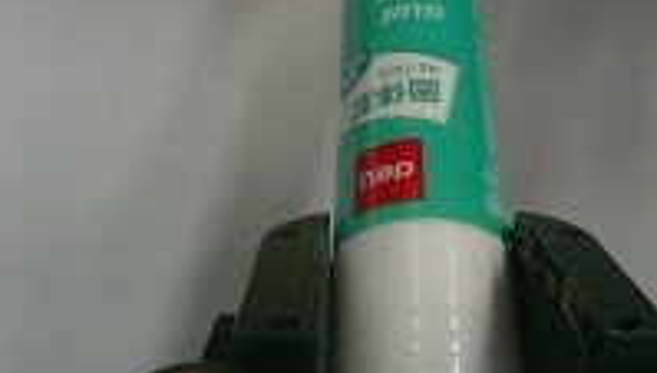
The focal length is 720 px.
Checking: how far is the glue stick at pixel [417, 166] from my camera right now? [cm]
8 cm or so.
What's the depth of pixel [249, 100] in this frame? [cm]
The camera is 22 cm from pixel [249, 100].
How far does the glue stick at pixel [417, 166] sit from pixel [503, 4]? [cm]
I'd say 18 cm.
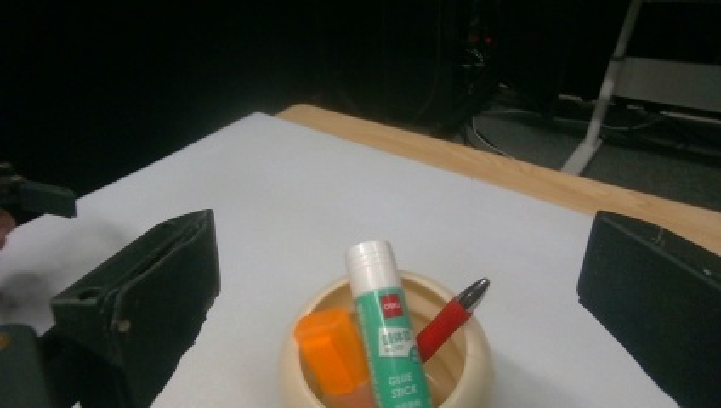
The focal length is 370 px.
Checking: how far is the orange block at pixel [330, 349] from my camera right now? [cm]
16 cm or so.
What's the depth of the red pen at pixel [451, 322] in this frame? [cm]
The camera is 17 cm from the red pen at pixel [451, 322].
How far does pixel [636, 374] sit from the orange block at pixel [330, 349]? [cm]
I'd say 22 cm.
